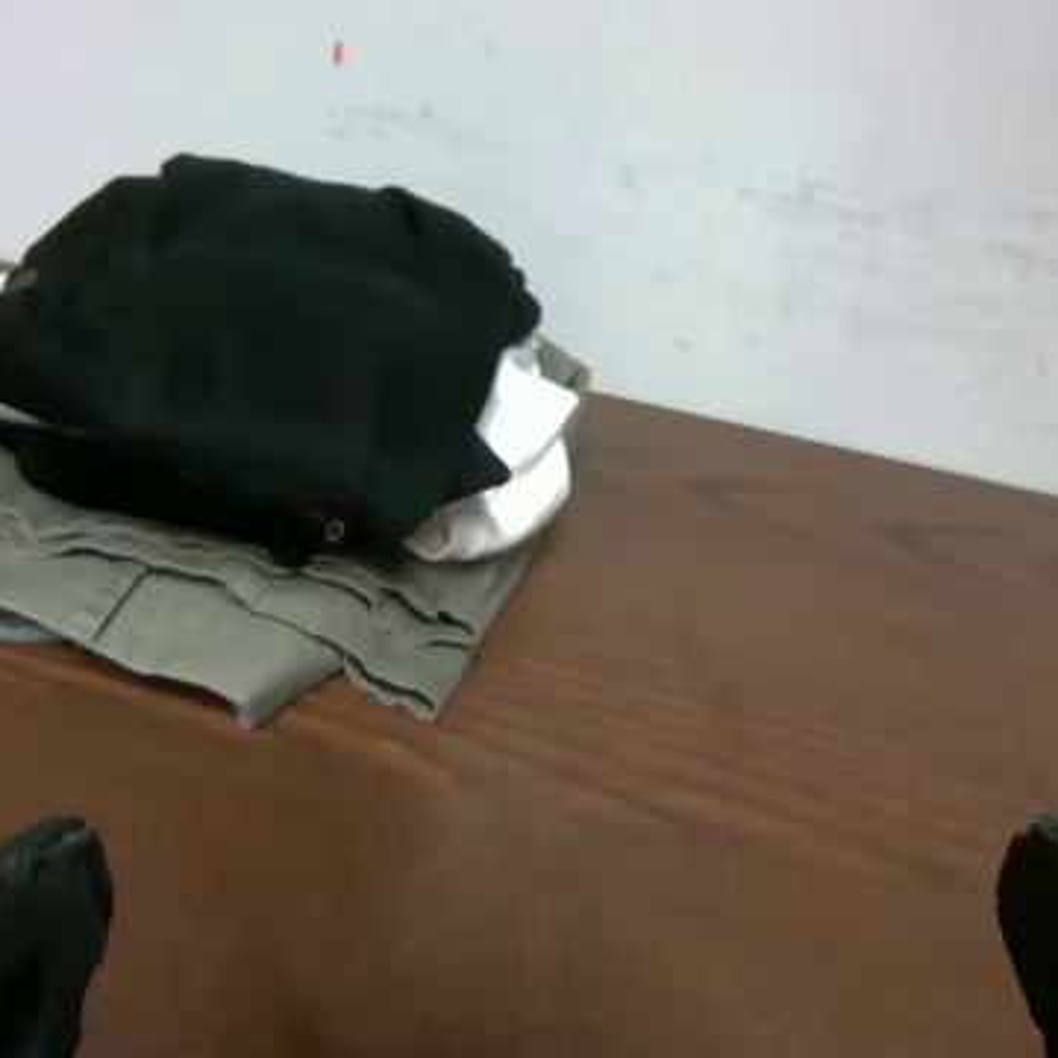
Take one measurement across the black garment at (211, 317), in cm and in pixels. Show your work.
Real size: about 17.3 cm
Opposite edges: (20, 264), (487, 394)
Apparent size = sqrt((487 - 20)^2 + (394 - 264)^2) = 485 px
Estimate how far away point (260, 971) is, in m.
0.253
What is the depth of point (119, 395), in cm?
28.6
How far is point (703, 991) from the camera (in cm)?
27.3
